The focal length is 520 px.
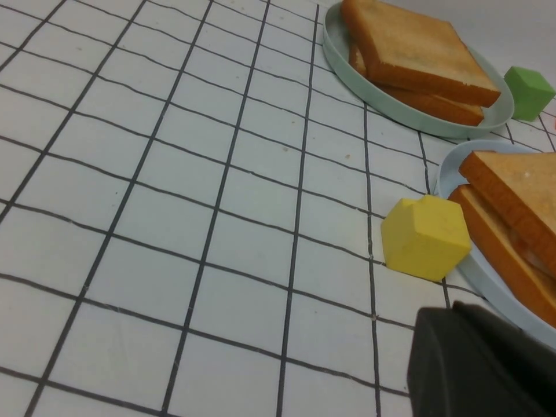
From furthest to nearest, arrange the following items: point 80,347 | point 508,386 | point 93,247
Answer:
point 93,247 > point 80,347 > point 508,386

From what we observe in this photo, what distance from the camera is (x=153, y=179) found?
0.926 ft

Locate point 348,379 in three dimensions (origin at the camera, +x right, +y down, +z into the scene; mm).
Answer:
(32, 78, 242)

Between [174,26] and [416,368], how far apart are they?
35.0 centimetres

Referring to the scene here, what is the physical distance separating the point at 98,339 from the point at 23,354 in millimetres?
28

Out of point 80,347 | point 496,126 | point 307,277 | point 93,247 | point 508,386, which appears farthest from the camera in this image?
point 496,126

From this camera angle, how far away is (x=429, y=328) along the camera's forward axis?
107 mm

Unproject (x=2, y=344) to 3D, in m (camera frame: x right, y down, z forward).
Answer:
(-0.105, 0.052, 0.195)

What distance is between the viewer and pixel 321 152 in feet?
1.168

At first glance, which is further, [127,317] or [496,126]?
[496,126]

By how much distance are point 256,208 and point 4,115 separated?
0.145 metres

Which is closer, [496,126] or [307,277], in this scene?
[307,277]

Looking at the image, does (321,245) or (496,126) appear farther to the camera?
(496,126)

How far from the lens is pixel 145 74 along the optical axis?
1.127ft

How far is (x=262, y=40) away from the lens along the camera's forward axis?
17.03 inches

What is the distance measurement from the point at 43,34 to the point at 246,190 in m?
0.171

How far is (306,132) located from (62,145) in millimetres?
163

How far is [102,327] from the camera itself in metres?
0.215

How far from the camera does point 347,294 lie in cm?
27.7

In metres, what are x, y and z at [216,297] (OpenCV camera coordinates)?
(-0.029, 0.042, 0.245)

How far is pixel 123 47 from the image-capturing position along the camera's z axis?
13.99 inches

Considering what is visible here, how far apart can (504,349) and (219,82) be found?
303 mm

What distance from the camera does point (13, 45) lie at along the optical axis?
1.037ft
